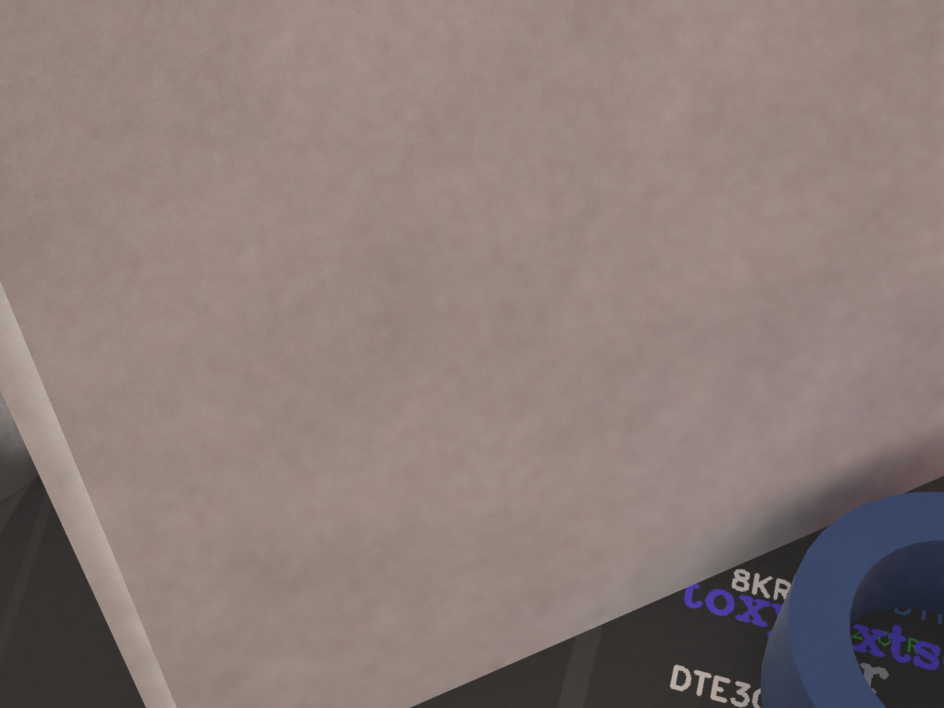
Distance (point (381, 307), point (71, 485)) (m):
0.079
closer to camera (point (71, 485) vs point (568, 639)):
point (71, 485)
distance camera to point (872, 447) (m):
0.445
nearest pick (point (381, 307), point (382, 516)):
point (381, 307)
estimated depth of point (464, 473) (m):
0.337
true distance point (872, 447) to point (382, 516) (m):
0.199
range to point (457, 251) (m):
0.270
